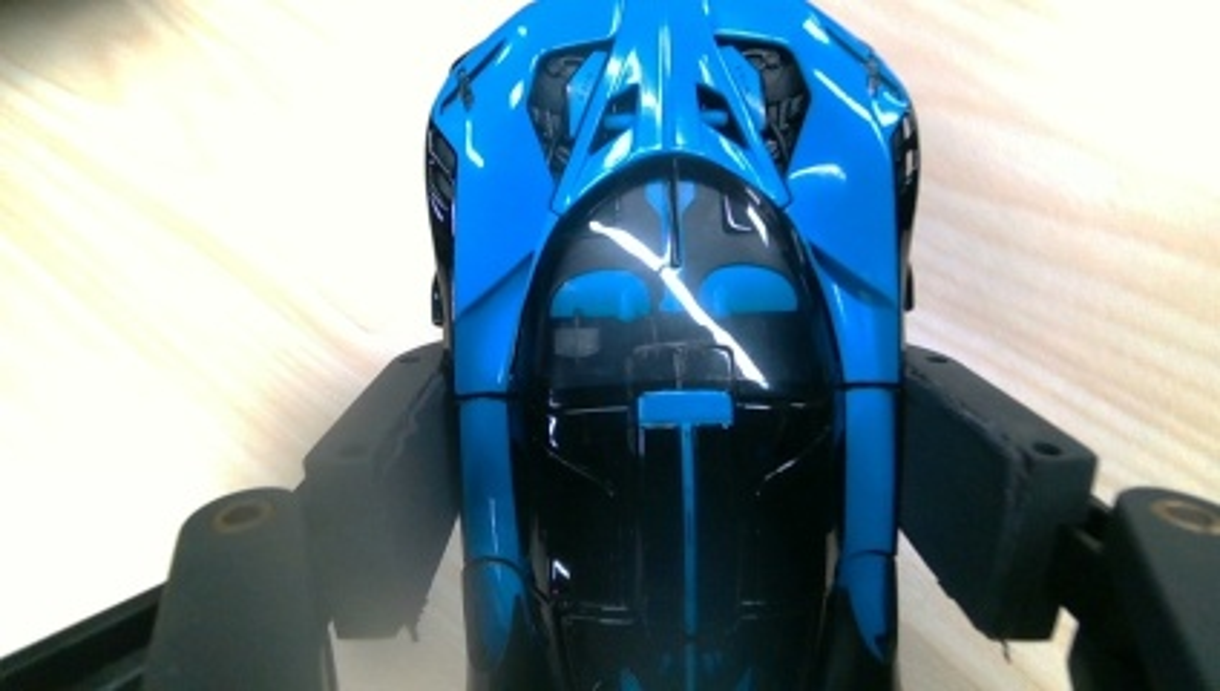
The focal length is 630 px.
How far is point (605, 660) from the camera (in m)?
0.07
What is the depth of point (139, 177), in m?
0.18
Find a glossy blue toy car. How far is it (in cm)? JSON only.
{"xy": [674, 142], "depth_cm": 7.4}
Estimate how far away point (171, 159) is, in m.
0.18
